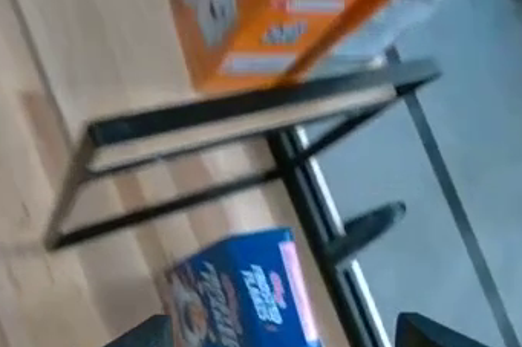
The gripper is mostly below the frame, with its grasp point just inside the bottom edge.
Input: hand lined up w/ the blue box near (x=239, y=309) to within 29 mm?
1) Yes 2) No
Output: 2
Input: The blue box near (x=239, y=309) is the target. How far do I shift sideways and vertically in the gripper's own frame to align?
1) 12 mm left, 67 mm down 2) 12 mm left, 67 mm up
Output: 1
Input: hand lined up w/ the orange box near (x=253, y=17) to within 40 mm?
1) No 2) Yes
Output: 1
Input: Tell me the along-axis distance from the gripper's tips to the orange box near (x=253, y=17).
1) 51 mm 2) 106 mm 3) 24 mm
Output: 2
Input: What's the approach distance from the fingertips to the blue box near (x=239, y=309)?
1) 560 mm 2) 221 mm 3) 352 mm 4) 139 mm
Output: 4
